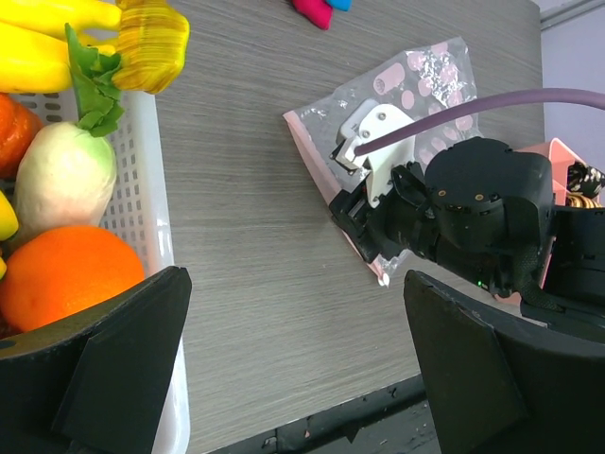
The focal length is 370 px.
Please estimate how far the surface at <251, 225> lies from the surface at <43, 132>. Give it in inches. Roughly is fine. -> approx. 8 inches
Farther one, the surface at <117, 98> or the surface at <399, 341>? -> the surface at <399, 341>
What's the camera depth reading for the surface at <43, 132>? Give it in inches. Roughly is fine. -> approx. 9 inches
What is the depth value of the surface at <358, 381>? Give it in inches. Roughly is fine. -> approx. 19 inches
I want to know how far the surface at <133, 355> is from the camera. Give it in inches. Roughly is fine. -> approx. 4 inches
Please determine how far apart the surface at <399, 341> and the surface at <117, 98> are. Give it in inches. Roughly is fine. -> approx. 18 inches
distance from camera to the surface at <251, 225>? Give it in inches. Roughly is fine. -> approx. 16 inches
